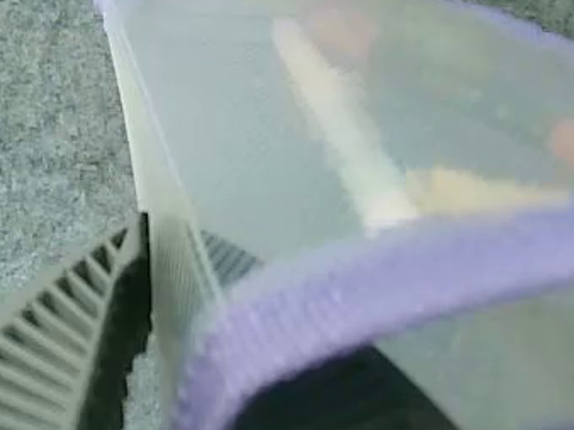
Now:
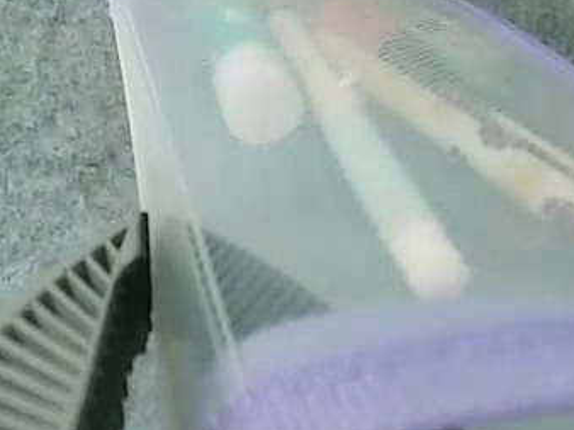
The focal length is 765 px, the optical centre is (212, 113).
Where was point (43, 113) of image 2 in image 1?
[45, 112]
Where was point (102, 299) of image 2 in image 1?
on the gripper
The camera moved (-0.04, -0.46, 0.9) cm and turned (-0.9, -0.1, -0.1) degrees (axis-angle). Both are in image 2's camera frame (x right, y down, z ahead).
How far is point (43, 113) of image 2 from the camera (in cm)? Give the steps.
Match in image 1: (45, 112)
Lens distortion: small
With the camera's turn undone = (45, 112) rotated by (0.9, 0.1, 0.1) degrees = (46, 100)
Disparity in y = 100 - 113 = -13 px
Pixels from centre = 100 - 113 = -13 px
Depth = (focal length · move down - pixels from centre · move ahead) / disparity = (765 · (-0.46) - (-13) · 0.9) / (-13) = (-351.9 - (-11.7)) / (-13) = -340.2 / (-13) = 26.2 cm
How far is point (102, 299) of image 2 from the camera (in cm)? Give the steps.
Match in image 1: it moves with the camera, so can't triangulate
Estimated depth ≈ 10.7 cm
